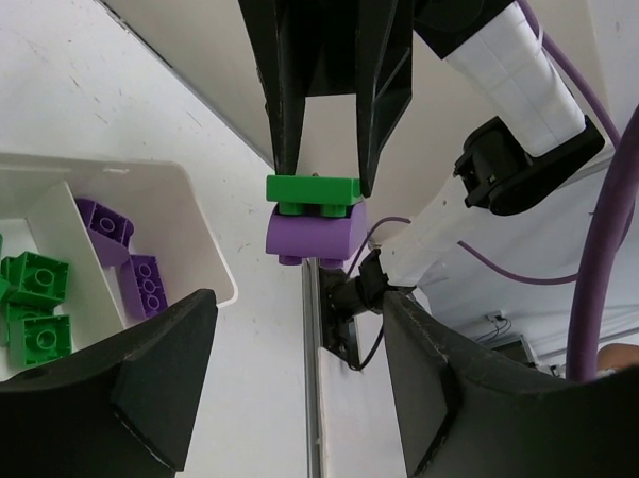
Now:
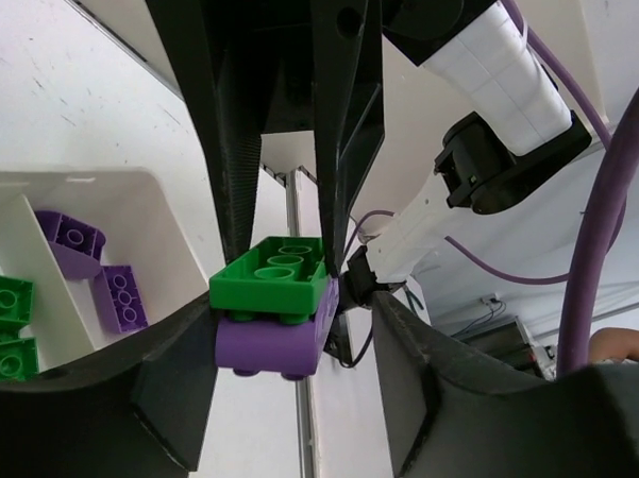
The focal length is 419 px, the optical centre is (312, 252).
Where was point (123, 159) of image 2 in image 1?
[150, 157]
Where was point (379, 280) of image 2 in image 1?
[390, 283]
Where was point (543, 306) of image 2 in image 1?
[549, 325]
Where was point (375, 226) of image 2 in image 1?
[386, 235]
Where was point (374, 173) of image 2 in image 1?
[386, 183]
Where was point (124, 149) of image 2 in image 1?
[151, 147]
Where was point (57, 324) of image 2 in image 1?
[90, 304]
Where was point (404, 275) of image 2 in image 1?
[415, 280]
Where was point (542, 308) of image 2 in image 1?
[548, 328]
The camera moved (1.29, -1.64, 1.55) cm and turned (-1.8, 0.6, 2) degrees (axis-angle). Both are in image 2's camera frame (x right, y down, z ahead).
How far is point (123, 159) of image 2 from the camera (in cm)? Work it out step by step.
Match in image 1: (150, 157)
Lens distortion: small
Without the rotation = (150, 157) rotated by (1.8, -0.6, -2) degrees = (140, 149)
Disparity in x = 140 - 123 = 17 px
Pixels from centre = 140 - 312 = -172 px
Depth = (focal length × move right - pixels from centre × move ahead) / disparity = (419 × 1.29 - (-172) × 1.55) / 17 = (540.51 - (-266.6)) / 17 = 807.11 / 17 = 47.5 cm
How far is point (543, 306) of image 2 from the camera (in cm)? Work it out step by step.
Match in image 1: (549, 325)
Lens distortion: small
Without the rotation = (549, 325) rotated by (1.8, -0.6, -2) degrees = (544, 303)
Disparity in y = 303 - 306 = -3 px, too small to triangulate
Depth by eye ≈ 245.0 cm
